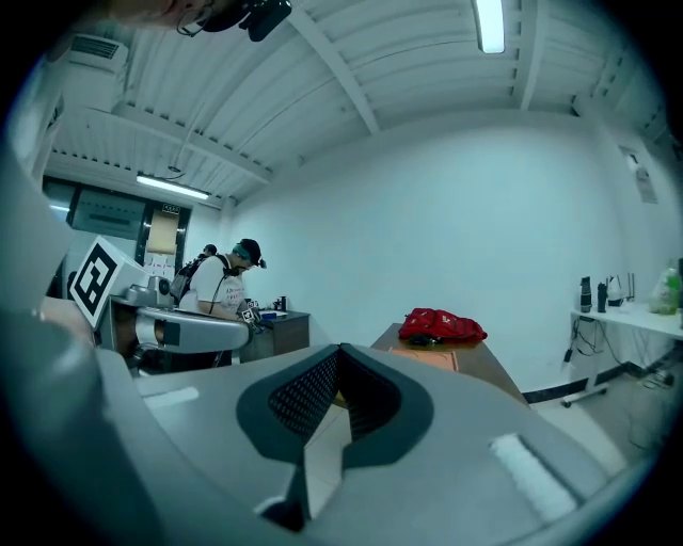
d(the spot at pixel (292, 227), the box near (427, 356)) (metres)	2.0
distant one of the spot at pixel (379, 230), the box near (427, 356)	spot at pixel (379, 230)
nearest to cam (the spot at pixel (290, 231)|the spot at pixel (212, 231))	spot at pixel (290, 231)
